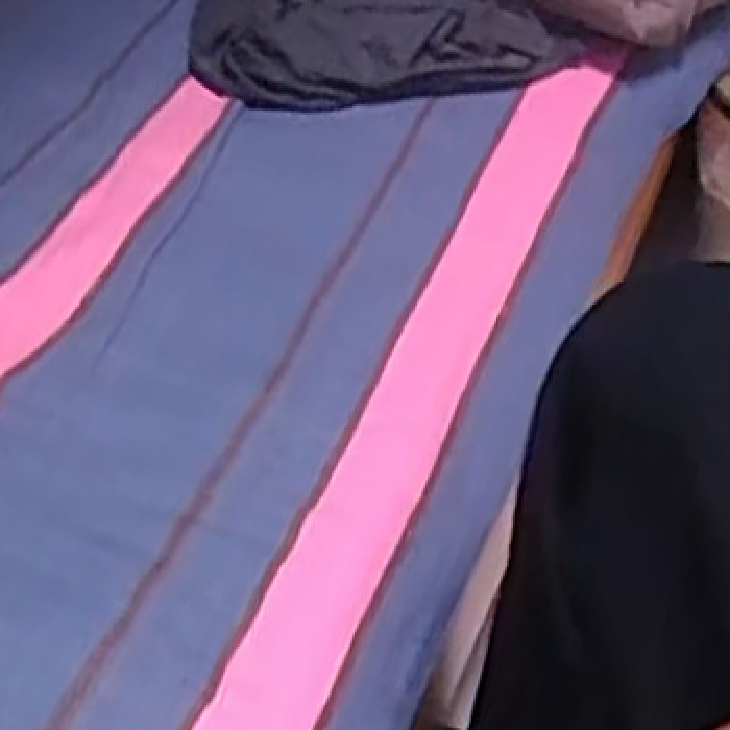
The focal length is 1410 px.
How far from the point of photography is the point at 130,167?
866 millimetres

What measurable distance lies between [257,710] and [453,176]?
393mm

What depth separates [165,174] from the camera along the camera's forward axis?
0.859 metres

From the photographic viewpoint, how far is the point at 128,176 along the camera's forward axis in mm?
863

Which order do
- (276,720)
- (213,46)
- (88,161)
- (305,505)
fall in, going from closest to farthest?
(276,720) < (305,505) < (88,161) < (213,46)

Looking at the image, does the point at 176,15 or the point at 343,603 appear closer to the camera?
the point at 343,603

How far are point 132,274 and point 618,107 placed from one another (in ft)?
1.226

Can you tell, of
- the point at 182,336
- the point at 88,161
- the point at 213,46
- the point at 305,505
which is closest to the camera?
the point at 305,505

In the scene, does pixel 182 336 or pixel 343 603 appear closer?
pixel 343 603

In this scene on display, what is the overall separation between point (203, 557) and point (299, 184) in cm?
28.6

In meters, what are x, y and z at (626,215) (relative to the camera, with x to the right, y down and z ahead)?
(0.182, -0.104, 0.970)

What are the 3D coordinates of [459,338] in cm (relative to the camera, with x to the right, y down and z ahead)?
(5.4, -1.5, 80.1)

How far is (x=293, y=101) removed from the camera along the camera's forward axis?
0.913m

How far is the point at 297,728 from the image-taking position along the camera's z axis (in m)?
0.622

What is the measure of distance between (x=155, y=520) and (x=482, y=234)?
0.962ft

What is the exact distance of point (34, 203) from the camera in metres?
0.855

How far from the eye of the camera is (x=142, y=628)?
2.109ft

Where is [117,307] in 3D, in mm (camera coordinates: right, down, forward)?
(-137, -32, 789)

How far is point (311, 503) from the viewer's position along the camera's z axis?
69.9 centimetres

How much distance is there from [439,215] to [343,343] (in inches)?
5.37

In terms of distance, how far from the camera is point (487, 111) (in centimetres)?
93.3

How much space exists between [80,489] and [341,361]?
15.1cm

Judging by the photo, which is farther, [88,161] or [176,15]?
[176,15]
